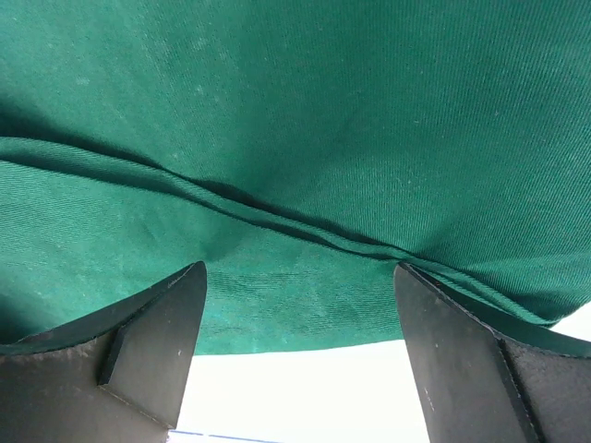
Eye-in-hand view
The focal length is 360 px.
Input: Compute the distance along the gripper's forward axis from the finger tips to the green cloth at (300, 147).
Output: 1.0 cm more.
